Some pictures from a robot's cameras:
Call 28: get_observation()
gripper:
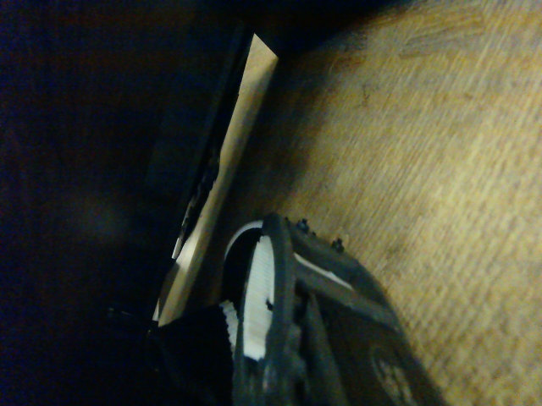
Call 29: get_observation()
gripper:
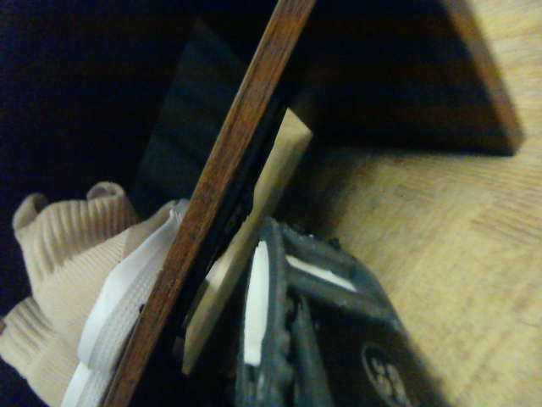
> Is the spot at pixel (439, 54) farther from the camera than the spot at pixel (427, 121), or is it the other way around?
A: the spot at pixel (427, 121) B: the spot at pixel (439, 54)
A
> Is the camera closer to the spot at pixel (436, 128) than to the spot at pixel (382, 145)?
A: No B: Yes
B
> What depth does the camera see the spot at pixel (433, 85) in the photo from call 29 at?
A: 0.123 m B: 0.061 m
A
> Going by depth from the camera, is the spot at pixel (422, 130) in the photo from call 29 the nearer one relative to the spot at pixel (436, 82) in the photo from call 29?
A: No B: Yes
A
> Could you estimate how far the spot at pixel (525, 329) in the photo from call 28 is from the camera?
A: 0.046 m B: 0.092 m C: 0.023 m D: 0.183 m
A
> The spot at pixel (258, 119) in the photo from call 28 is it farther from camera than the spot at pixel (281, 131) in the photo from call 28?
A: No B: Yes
B
